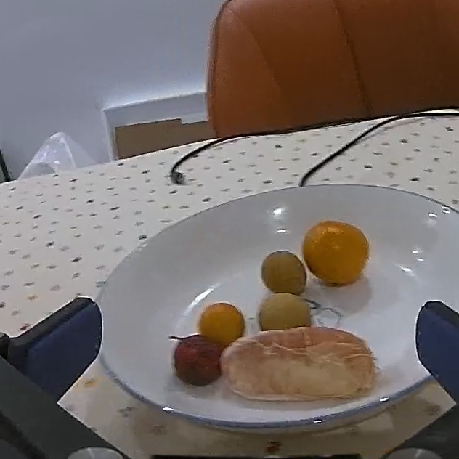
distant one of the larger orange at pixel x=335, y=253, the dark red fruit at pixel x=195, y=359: larger orange
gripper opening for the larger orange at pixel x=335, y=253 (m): 0.037
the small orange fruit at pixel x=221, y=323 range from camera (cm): 26.4
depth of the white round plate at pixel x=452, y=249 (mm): 280
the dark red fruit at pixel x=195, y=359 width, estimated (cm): 2.2
